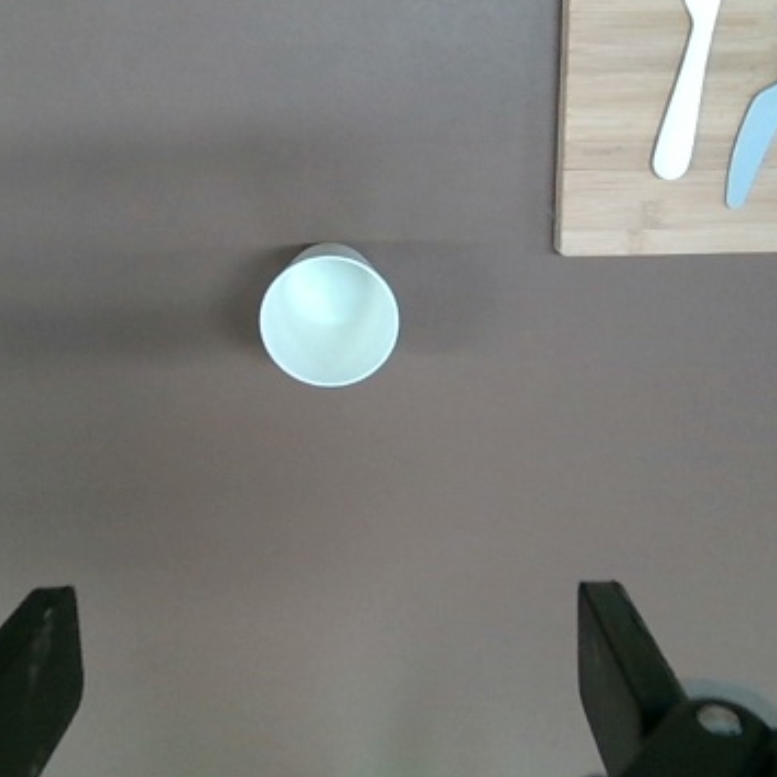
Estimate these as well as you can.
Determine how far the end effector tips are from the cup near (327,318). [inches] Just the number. 14.6
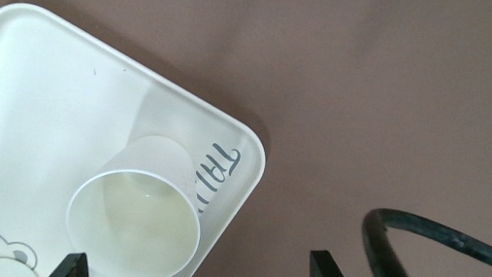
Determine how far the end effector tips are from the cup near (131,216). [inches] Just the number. 4.7
